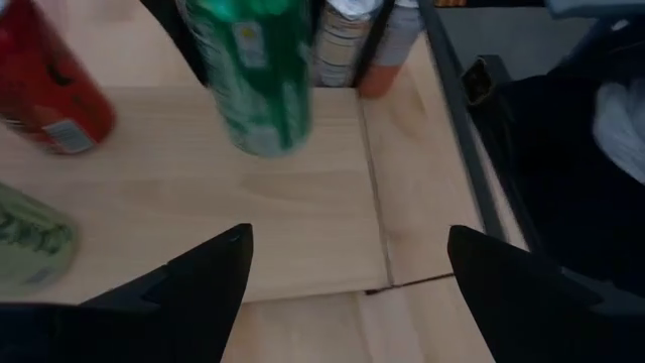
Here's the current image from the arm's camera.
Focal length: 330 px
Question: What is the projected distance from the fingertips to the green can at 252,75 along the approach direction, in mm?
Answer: Around 100mm forward.

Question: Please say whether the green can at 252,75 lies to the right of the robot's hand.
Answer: No

